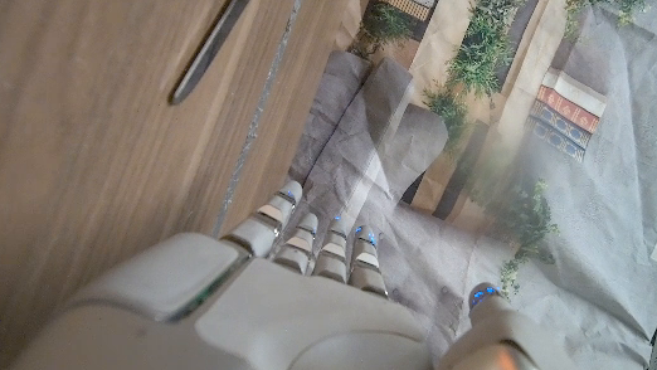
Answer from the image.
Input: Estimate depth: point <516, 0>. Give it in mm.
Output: 566 mm
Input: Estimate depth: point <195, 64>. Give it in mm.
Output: 156 mm
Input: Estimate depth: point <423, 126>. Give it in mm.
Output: 530 mm
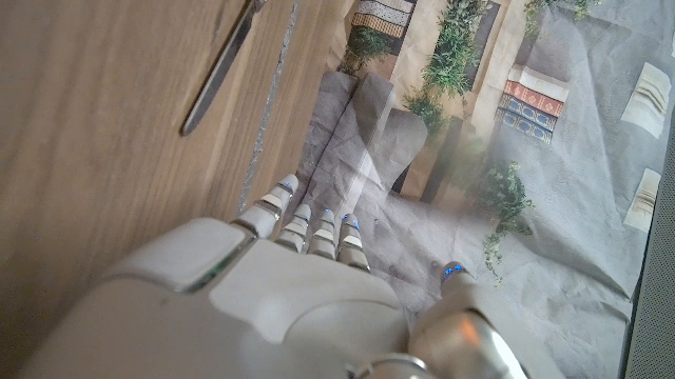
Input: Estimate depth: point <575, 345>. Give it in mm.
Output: 527 mm
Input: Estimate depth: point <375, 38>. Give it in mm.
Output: 535 mm
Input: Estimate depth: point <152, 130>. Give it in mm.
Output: 127 mm
